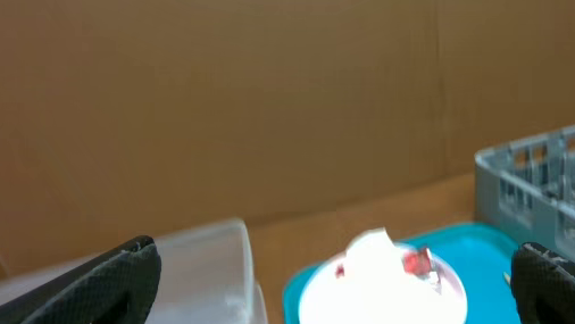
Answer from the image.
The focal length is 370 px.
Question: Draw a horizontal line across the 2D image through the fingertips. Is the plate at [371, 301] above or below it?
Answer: below

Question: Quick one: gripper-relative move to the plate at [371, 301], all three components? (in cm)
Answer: right by 3.8 cm, then down by 28.5 cm, then forward by 21.3 cm

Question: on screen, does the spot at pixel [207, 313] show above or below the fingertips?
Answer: below

